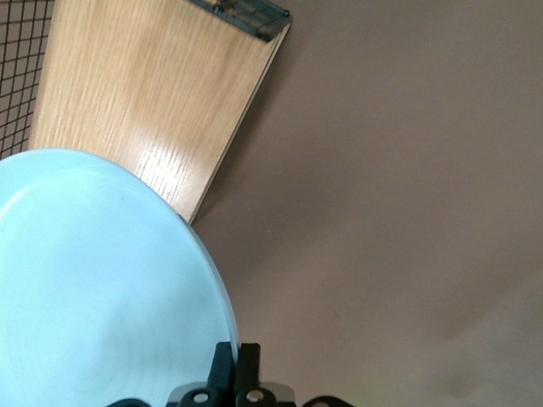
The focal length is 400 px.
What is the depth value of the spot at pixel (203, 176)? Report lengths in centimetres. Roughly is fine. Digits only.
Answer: 33
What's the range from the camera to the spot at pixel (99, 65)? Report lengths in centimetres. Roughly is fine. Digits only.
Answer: 30
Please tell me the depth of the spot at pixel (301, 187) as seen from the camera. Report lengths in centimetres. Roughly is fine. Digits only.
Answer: 50
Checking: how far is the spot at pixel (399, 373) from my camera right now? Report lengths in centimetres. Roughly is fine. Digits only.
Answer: 63
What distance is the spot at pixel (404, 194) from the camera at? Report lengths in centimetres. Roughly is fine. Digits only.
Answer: 50
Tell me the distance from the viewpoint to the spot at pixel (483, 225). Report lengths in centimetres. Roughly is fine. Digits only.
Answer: 50
